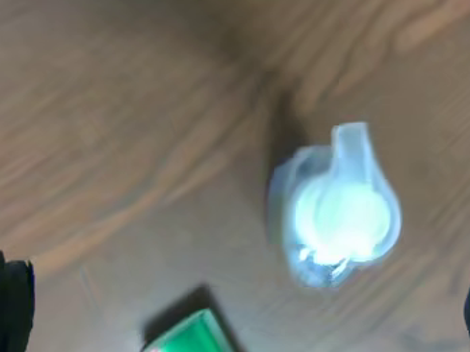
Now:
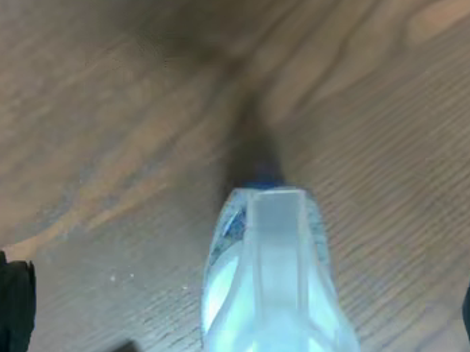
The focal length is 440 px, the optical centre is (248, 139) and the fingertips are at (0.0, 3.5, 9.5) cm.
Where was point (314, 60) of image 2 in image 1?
[329, 65]
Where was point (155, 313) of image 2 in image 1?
[224, 261]
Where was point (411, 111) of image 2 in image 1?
[403, 100]
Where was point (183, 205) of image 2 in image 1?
[240, 179]
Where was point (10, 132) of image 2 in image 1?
[102, 131]
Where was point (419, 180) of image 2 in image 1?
[413, 150]
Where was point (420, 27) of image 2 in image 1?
[404, 40]
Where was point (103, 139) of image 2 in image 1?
[174, 133]
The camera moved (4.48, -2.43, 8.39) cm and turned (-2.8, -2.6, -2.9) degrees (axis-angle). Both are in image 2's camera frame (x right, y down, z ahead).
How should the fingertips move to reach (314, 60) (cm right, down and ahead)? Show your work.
Same point in image 1: (329, 65)
Lens distortion: small
Without the rotation = (329, 65) rotated by (2.8, 2.6, 2.9) degrees = (355, 47)
Shift in x = 355 - 314 = 41 px
Pixels from centre = 355 - 248 = 107 px
Depth = (focal length × move right - pixels from centre × move ahead) / shift = (440 × 4.48 - 107 × 8.39) / 41 = (1971.2 - 897.73) / 41 = 1073.47 / 41 = 26.2 cm
Right of the camera = (x - centre x) × depth / focal length = (314 - 248) × 26.2 / 440 = 3.9 cm
Down from the camera = (y - centre y) × depth / focal length = (60 - 139) × 26.2 / 440 = -4.7 cm
Offset = (right, down, depth) - fingertips = (3.9, -4.7, 26.2) - (0.0, 3.5, 9.5) = (3.9, -8.2, 16.7) cm
Is that point where the fingertips would close? no
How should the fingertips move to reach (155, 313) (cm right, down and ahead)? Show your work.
Same point in image 1: (224, 261)
Lens distortion: small
Without the rotation = (224, 261) rotated by (2.8, 2.6, 2.9) degrees = (239, 237)
Shift in x = 239 - 155 = 84 px
Pixels from centre = 239 - 248 = -9 px
Depth = (focal length × move right - pixels from centre × move ahead) / shift = (440 × 4.48 - (-9) × 8.39) / 84 = (1971.2 - (-75.51)) / 84 = 2046.71 / 84 = 24.4 cm
Right of the camera = (x - centre x) × depth / focal length = (155 - 248) × 24.4 / 440 = -5.2 cm
Down from the camera = (y - centre y) × depth / focal length = (313 - 139) × 24.4 / 440 = 9.6 cm
Offset = (right, down, depth) - fingertips = (-5.2, 9.6, 24.4) - (0.0, 3.5, 9.5) = (-5.2, 6.1, 14.9) cm
Is that point where the fingertips would close? no
